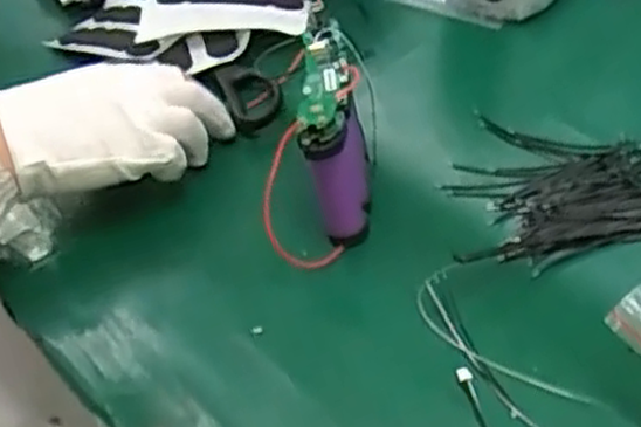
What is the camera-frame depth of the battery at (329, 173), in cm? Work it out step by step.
Edge pixels: (326, 124), (362, 241)
Real size across the line of sight ~ 6.6 cm
Size in the image = sqrt((362 - 326)**2 + (241 - 124)**2) = 122 px
Focal length ~ 910 px
Distance = focal length * real size / size in the image = 910 * 6.6 / 122 = 49.2 cm
